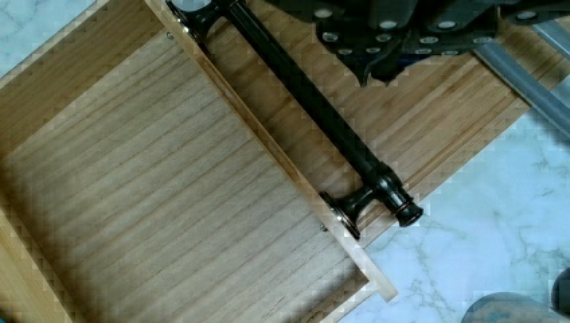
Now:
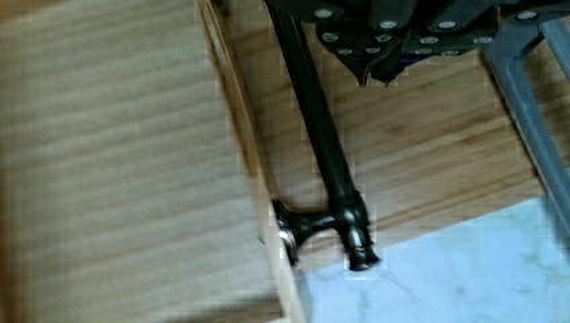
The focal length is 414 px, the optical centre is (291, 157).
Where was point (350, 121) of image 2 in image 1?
[350, 109]
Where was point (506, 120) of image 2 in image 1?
[475, 61]
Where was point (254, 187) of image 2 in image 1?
[301, 188]
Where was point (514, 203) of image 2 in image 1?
[509, 125]
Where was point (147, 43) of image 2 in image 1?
[158, 111]
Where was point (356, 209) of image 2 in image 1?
[387, 176]
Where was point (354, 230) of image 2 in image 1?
[392, 193]
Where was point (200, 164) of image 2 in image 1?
[242, 193]
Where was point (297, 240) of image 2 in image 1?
[351, 219]
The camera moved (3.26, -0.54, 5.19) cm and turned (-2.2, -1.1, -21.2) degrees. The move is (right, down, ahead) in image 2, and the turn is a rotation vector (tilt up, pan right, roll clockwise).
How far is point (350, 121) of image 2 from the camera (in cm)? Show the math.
In image 1: (350, 109)
Lens distortion: small
With the camera's turn undone = (350, 109) rotated by (2.2, 1.1, 21.2) degrees = (375, 119)
Disparity in x = 375 - 350 = 25 px
Pixels from centre = 375 - 291 = 84 px
Depth = (focal length * move right - pixels from centre * move ahead) / disparity = (414 * 3.26 - 84 * 5.19) / 25 = (1349.64 - 435.96) / 25 = 913.68 / 25 = 36.5 cm
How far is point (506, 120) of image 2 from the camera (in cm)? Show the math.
In image 1: (475, 61)
Lens distortion: small
With the camera's turn undone = (475, 61) rotated by (2.2, 1.1, 21.2) degrees = (511, 119)
Disparity in x = 511 - 506 = 5 px, too small to triangulate
Estimated depth: about 36.3 cm
